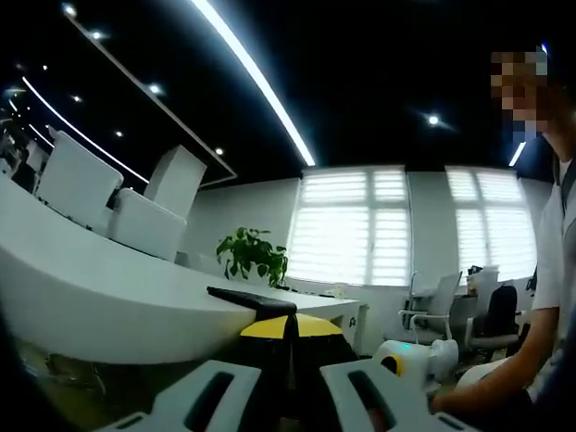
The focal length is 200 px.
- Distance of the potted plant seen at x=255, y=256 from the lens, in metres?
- 1.02 meters
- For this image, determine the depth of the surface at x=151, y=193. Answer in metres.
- 2.55 meters
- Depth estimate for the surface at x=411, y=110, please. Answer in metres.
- 1.79 meters
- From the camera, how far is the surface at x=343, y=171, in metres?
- 2.97 meters
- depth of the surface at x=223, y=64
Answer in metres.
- 1.75 meters
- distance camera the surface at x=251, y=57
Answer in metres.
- 1.38 meters
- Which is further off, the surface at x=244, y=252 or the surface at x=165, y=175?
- The surface at x=165, y=175
